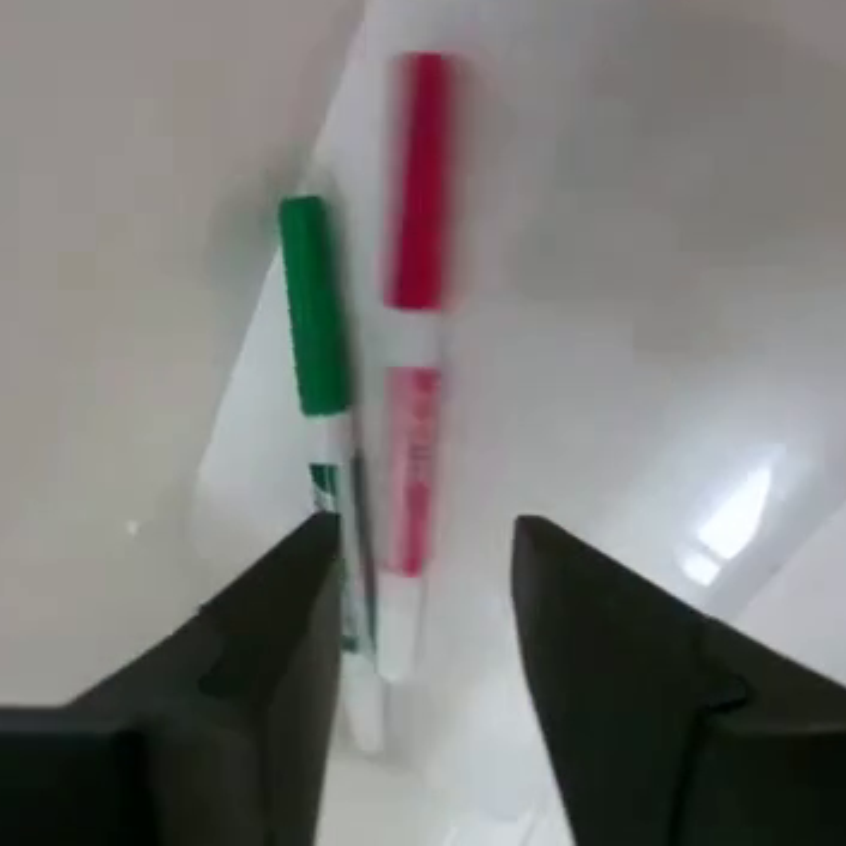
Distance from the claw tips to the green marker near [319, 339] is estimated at 0.074m.
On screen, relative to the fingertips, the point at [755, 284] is higher.
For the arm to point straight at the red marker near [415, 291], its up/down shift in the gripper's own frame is 0.025m up.
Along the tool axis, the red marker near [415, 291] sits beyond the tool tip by 0.065m.
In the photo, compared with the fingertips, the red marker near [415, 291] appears higher.
